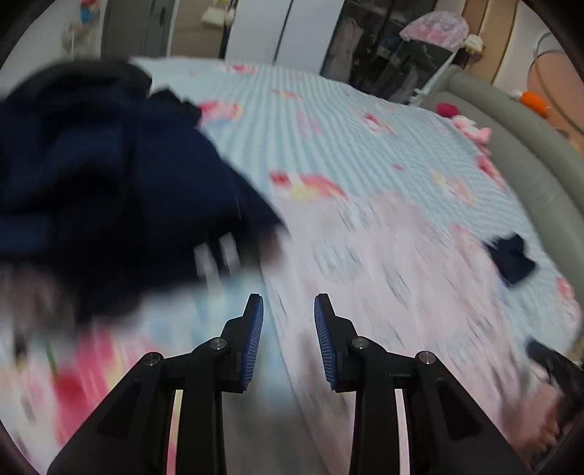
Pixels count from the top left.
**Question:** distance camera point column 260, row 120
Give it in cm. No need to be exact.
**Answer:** 39 cm

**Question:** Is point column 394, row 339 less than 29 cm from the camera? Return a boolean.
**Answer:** true

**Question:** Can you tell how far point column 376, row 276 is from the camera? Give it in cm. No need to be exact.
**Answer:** 21 cm

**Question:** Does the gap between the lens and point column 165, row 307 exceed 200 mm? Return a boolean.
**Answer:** false

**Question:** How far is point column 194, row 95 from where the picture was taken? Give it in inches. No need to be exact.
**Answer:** 16 in

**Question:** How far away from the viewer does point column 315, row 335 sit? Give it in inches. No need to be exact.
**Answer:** 6 in

